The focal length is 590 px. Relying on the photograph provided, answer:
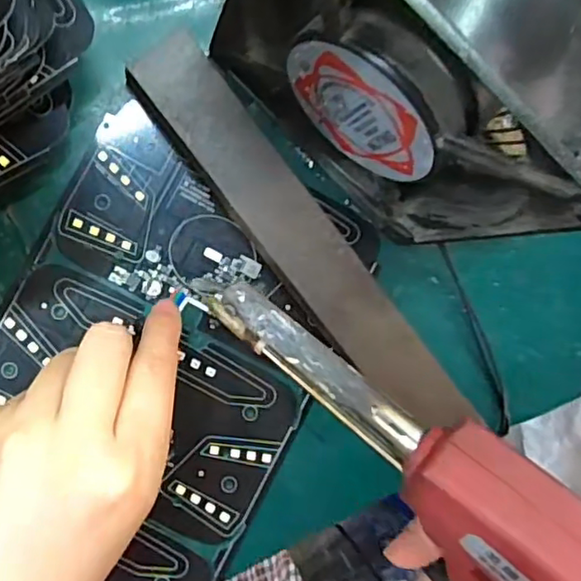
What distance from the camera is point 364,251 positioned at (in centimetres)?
27.2

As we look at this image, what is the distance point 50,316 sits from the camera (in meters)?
0.235

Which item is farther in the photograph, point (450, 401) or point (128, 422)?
point (450, 401)

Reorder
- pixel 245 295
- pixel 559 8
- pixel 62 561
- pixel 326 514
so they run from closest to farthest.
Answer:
pixel 559 8 → pixel 62 561 → pixel 245 295 → pixel 326 514

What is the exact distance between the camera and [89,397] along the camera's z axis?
188 millimetres

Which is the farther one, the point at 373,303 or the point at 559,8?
the point at 373,303

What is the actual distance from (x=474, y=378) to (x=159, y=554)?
0.156 metres

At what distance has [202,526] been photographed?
0.835 feet

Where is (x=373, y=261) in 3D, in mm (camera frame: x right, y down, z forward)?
(34, -13, 273)

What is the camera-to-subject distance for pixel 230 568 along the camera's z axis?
0.846 ft

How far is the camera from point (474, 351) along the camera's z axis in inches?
11.08

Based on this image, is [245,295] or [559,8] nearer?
[559,8]

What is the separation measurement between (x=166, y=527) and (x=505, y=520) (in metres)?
0.137

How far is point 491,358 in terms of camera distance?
0.282 meters

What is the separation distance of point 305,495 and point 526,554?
113 millimetres

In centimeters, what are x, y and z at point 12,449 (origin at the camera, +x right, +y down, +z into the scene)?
(-8.7, 5.0, 17.6)

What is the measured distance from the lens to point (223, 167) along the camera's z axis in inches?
9.36

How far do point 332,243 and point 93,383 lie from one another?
11.1 centimetres

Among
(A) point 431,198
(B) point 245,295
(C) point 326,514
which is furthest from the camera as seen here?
(C) point 326,514

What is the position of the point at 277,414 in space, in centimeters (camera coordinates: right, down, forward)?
(-0.8, 5.3, 26.3)

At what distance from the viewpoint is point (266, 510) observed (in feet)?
0.867

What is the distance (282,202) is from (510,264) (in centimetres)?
11.3

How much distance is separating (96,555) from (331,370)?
9.7 cm
